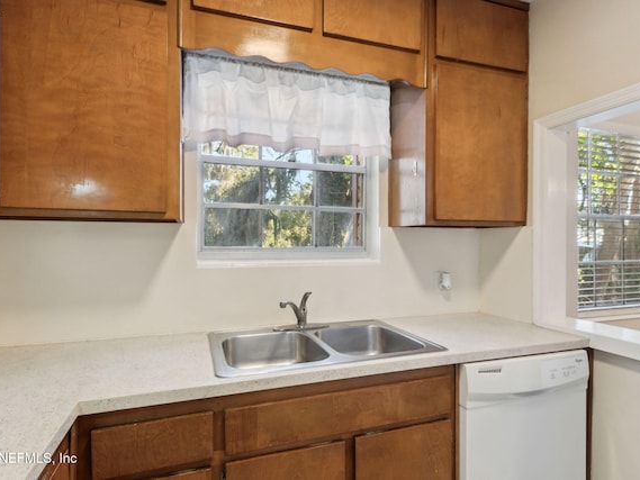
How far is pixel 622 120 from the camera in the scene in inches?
106

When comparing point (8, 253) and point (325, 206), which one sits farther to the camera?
point (325, 206)

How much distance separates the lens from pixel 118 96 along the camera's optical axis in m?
1.30

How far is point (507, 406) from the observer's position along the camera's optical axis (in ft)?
4.86

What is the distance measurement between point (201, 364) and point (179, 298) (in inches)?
19.2

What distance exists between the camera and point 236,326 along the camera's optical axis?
69.1 inches

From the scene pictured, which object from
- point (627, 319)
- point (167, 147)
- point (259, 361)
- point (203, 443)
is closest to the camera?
point (203, 443)

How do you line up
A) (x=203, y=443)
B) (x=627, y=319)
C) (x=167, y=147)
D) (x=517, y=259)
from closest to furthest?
(x=203, y=443) → (x=167, y=147) → (x=517, y=259) → (x=627, y=319)

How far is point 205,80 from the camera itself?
1.62 metres

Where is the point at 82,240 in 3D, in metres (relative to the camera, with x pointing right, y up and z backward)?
(-0.99, 0.00, -1.54)

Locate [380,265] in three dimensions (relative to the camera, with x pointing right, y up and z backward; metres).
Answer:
(0.33, -0.14, -2.01)

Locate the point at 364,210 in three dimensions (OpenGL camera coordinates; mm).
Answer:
(251, 165, -2097)

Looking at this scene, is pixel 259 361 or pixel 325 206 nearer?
pixel 259 361

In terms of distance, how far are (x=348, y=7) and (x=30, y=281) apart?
68.7 inches

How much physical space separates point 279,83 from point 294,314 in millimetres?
1115

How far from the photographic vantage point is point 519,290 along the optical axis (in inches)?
77.6

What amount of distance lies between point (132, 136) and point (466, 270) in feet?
6.10

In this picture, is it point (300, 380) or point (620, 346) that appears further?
point (620, 346)

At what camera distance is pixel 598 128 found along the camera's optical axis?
264 cm

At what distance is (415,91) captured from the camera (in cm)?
182

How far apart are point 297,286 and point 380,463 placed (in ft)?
2.76

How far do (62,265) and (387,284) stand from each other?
60.0 inches

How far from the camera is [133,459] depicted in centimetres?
105
